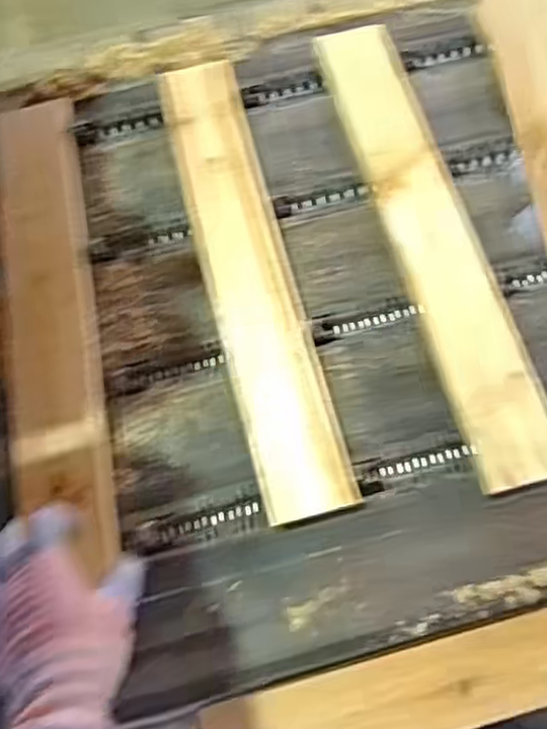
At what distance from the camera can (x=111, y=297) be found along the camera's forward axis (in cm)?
61.0

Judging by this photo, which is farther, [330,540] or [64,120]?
[64,120]

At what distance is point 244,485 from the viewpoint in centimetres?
55.5

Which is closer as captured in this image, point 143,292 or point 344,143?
point 143,292

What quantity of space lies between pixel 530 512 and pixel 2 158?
0.529 meters

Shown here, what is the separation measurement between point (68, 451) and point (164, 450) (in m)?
0.070

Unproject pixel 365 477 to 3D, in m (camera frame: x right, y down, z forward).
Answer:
(0.067, 0.082, 0.559)

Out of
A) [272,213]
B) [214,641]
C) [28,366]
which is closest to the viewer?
[214,641]

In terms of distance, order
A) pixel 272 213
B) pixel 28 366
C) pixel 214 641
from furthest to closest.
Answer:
pixel 272 213 → pixel 28 366 → pixel 214 641

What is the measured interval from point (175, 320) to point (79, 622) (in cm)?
24.8

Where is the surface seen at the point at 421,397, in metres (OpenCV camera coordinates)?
(0.113, 0.024, 0.575)

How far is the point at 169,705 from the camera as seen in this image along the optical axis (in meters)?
0.497

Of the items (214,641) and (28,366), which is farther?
(28,366)

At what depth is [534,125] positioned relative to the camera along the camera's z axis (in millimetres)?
243

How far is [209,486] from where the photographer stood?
0.555 meters

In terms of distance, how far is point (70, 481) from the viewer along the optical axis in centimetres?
53.5

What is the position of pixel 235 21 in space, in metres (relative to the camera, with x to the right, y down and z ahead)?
(-0.040, -0.356, 0.741)

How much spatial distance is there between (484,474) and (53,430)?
1.042 feet

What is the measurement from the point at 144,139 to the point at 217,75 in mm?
95

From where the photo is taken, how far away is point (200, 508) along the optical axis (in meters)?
0.549

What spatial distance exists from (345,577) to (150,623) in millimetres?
138

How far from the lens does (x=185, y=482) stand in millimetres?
555

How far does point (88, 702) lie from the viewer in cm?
42.9
